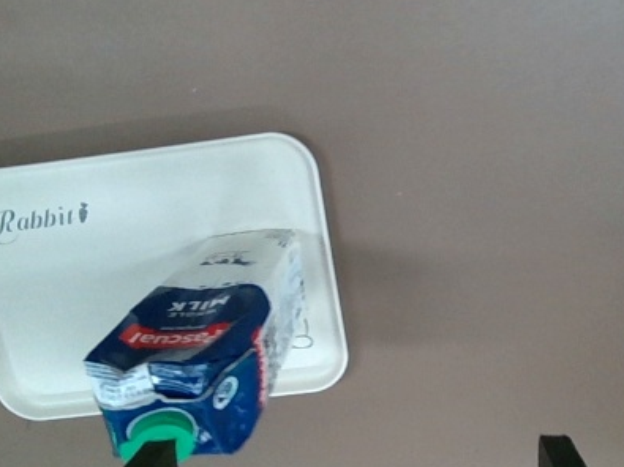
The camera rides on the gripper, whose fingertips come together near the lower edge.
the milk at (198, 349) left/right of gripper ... Left.
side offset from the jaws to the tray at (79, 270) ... Left 24.3 centimetres.
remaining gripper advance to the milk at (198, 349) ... 15.1 centimetres.
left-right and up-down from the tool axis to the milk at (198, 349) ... Left 9.1 centimetres, then down 2.2 centimetres.
